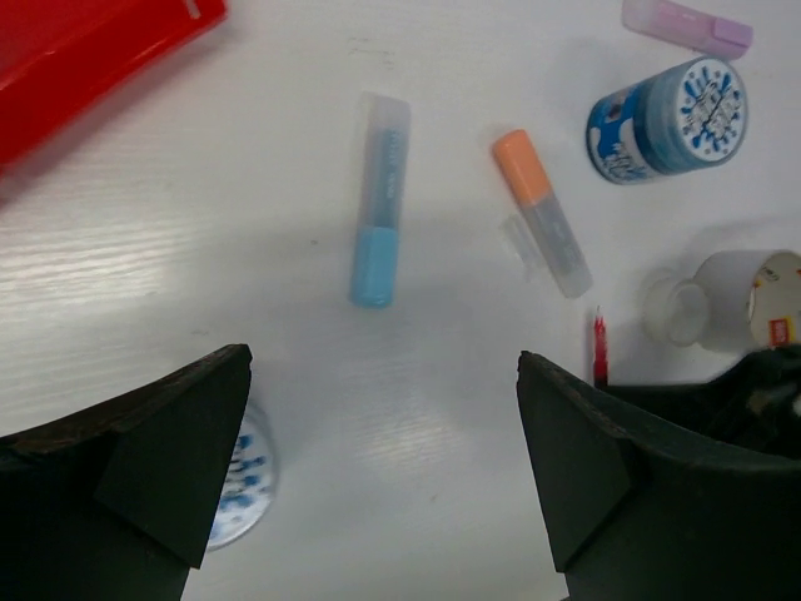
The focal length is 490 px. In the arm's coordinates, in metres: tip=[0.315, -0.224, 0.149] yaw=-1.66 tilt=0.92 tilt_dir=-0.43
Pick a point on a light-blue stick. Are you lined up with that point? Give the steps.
Light-blue stick: at (378, 200)
Going straight down, the gripper lands at: (292, 327)
Gap right in the image: about 0.044 m
Gap up in the image: about 0.070 m
Image right, in the arm's axes = (cos(yaw), sin(yaw)) = (cos(-1.66), sin(-1.66)) = (-0.089, -0.996)
Image up, in the arm's axes = (-sin(yaw), cos(yaw)) = (0.996, -0.089)
Move = gap right * image right + gap up * image up = 0.044 * (-0.089, -0.996) + 0.070 * (0.996, -0.089) = (0.066, -0.050) m
Goal = tip + move = (0.315, -0.224) + (0.066, -0.050) = (0.381, -0.274) m
Length of the move = sqrt(0.066^2 + (-0.050)^2) = 0.083 m
Lined up (within 0.02 m)? 0.083 >= 0.02, so no
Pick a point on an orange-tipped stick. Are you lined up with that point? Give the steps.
Orange-tipped stick: at (541, 213)
Going straight down, the gripper lands at: (292, 327)
Gap right in the image: about 0.154 m
Gap up in the image: about 0.070 m
Image right, in the arm's axes = (cos(yaw), sin(yaw)) = (cos(-1.66), sin(-1.66)) = (-0.089, -0.996)
Image up, in the arm's axes = (-sin(yaw), cos(yaw)) = (0.996, -0.089)
Move = gap right * image right + gap up * image up = 0.154 * (-0.089, -0.996) + 0.070 * (0.996, -0.089) = (0.056, -0.160) m
Goal = tip + move = (0.315, -0.224) + (0.056, -0.160) = (0.371, -0.384) m
Length of the move = sqrt(0.056^2 + (-0.160)^2) = 0.170 m
Lined up (within 0.02 m)? 0.170 >= 0.02, so no
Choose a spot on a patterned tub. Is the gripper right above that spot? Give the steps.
Patterned tub: at (667, 119)
Going straight down, the gripper lands at: (292, 327)
Gap right in the image: about 0.200 m
Gap up in the image: about 0.119 m
Image right, in the arm's axes = (cos(yaw), sin(yaw)) = (cos(-1.66), sin(-1.66)) = (-0.089, -0.996)
Image up, in the arm's axes = (-sin(yaw), cos(yaw)) = (0.996, -0.089)
Move = gap right * image right + gap up * image up = 0.200 * (-0.089, -0.996) + 0.119 * (0.996, -0.089) = (0.101, -0.210) m
Goal = tip + move = (0.315, -0.224) + (0.101, -0.210) = (0.416, -0.434) m
Length of the move = sqrt(0.101^2 + (-0.210)^2) = 0.233 m
Lined up (within 0.02 m)? 0.233 >= 0.02, so no
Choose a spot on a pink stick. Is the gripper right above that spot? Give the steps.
Pink stick: at (687, 25)
Going straight down, the gripper lands at: (292, 327)
Gap right in the image: about 0.281 m
Gap up in the image: about 0.214 m
Image right, in the arm's axes = (cos(yaw), sin(yaw)) = (cos(-1.66), sin(-1.66)) = (-0.089, -0.996)
Image up, in the arm's axes = (-sin(yaw), cos(yaw)) = (0.996, -0.089)
Move = gap right * image right + gap up * image up = 0.281 * (-0.089, -0.996) + 0.214 * (0.996, -0.089) = (0.188, -0.299) m
Goal = tip + move = (0.315, -0.224) + (0.188, -0.299) = (0.503, -0.523) m
Length of the move = sqrt(0.188^2 + (-0.299)^2) = 0.353 m
Lined up (within 0.02 m)? 0.353 >= 0.02, so no
